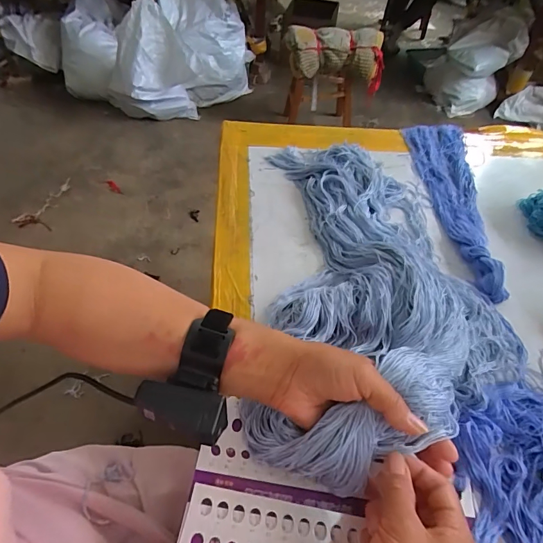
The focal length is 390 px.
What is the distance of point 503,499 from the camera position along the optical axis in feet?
1.117

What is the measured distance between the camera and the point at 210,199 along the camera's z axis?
153.0 centimetres

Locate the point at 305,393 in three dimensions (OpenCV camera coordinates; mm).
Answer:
(28, 97, 313)

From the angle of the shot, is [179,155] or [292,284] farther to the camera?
[179,155]

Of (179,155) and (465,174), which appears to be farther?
(179,155)

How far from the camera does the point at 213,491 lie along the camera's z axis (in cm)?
32.8

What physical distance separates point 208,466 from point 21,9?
258.4cm

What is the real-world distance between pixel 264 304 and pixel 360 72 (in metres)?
1.566

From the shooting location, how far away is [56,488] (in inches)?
14.51

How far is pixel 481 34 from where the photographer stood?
212.3cm

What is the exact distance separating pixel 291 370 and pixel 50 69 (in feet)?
7.730

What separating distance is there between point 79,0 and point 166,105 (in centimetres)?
86.6

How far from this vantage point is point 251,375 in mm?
320

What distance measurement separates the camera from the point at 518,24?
200.1 centimetres

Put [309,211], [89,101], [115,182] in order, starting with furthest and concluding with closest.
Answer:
[89,101] → [115,182] → [309,211]

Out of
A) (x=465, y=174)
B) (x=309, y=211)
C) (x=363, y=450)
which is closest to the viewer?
(x=363, y=450)

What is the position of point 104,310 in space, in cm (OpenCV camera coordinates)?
(-13.3, 3.1, 31.2)

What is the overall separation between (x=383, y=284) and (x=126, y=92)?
1737 millimetres

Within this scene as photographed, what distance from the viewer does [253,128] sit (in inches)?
28.14

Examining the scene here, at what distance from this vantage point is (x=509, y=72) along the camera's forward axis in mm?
2154

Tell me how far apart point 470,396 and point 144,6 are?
1892mm

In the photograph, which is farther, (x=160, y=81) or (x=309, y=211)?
(x=160, y=81)

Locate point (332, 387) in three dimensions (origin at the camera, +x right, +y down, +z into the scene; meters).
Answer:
(0.048, 0.091, 0.307)
